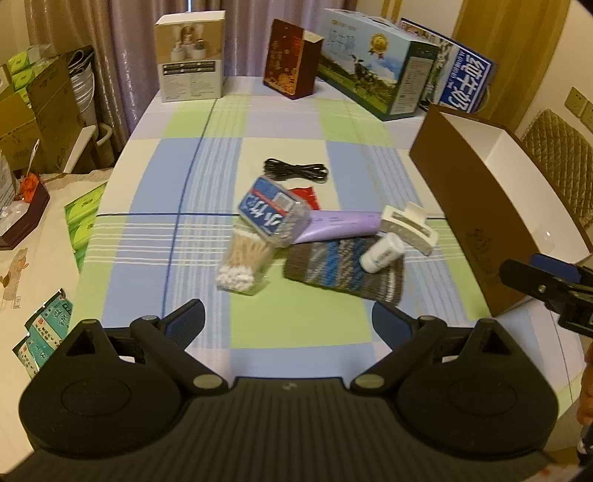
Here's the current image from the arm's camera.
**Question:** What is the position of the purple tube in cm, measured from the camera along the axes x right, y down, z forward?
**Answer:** [4.4, -1.2, 31.2]

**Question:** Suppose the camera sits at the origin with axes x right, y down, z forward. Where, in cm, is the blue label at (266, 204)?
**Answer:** [-2.5, -3.4, 30.4]

